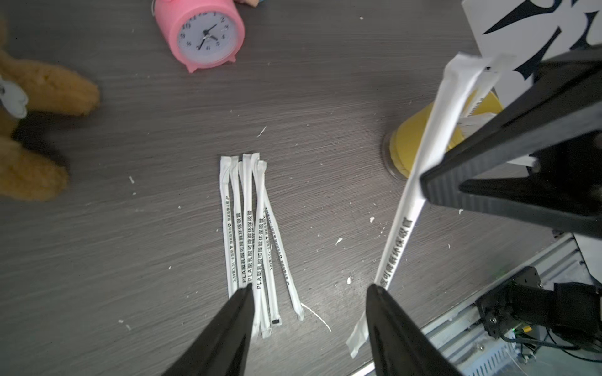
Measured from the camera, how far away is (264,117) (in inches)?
13.94

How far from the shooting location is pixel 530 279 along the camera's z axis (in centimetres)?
45.5

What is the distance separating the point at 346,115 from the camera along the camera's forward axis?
1.339 ft

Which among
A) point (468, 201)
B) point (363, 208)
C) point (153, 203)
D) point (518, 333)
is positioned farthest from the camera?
point (518, 333)

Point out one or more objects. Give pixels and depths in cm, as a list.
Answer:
- laid straws (246, 228): 30.1 cm

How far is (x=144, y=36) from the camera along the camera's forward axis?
318mm

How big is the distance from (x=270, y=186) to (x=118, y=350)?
0.25 m

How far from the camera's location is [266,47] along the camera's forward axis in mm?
382

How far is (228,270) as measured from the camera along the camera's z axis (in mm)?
291

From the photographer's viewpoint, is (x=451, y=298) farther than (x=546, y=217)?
Yes

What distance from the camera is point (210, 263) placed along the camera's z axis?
0.941 feet

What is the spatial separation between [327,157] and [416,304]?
291 millimetres

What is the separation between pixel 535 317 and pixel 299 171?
1.668ft

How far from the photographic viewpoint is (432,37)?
54.6 centimetres

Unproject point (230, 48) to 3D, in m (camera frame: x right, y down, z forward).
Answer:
(-0.118, -0.190, 0.323)

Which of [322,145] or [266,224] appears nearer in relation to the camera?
[266,224]

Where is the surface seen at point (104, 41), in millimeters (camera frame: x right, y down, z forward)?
(-289, -185, 299)

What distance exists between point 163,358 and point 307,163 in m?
0.31
